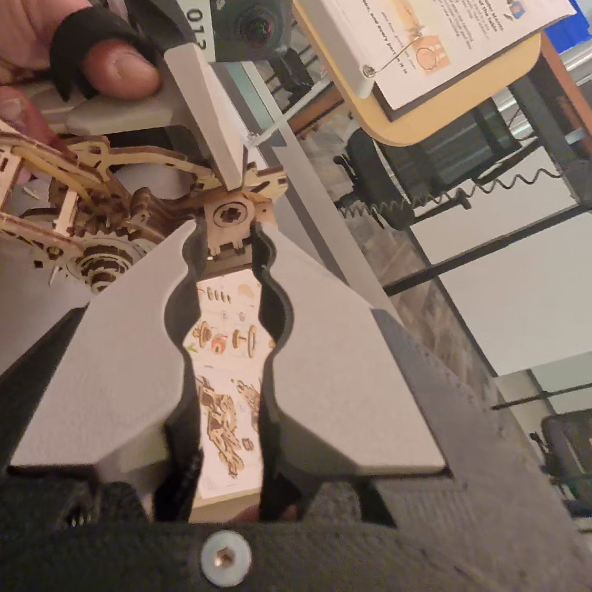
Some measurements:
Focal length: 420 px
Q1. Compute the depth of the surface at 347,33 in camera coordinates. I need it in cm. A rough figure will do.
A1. ~36 centimetres

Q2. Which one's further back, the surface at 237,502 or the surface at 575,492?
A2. the surface at 575,492

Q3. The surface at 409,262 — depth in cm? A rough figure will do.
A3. ~418 centimetres

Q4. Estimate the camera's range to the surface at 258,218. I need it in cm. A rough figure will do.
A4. ~15 centimetres

